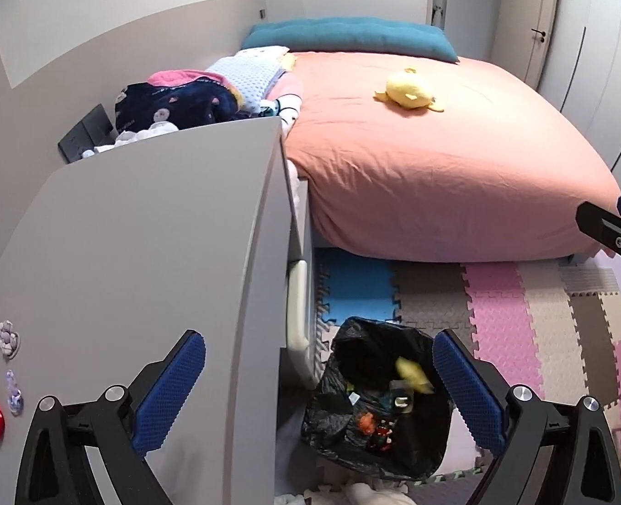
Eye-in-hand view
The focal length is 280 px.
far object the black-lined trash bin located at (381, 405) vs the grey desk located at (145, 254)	the black-lined trash bin
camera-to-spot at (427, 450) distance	53.0 cm
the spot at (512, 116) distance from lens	91.6 cm
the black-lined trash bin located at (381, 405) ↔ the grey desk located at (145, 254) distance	77.0 cm
